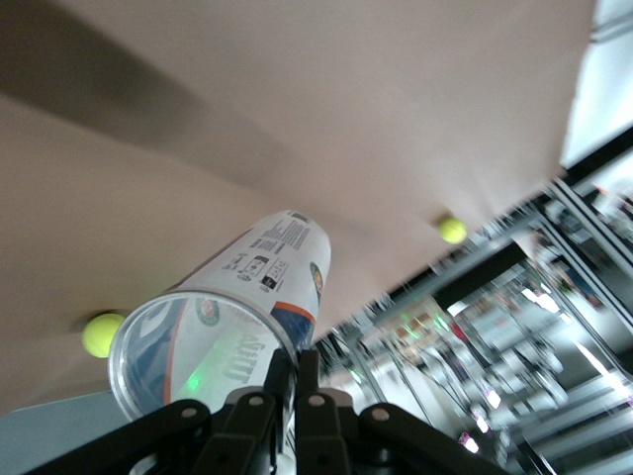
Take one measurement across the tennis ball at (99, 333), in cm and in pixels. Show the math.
Real size ≈ 6.7 cm
Endpoints: (91, 353), (108, 312)
Apparent size = √((108 - 91)² + (353 - 312)²) = 44 px
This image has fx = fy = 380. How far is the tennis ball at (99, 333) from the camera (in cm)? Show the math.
Depth = focal length × real size / apparent size = 380 × 6.7 / 44 = 57.9 cm
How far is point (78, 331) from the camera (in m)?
0.598
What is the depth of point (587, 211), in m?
1.171
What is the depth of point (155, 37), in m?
0.291
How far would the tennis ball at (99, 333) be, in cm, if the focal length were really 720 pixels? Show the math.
Depth = focal length × real size / apparent size = 720 × 6.7 / 44 = 109.6 cm
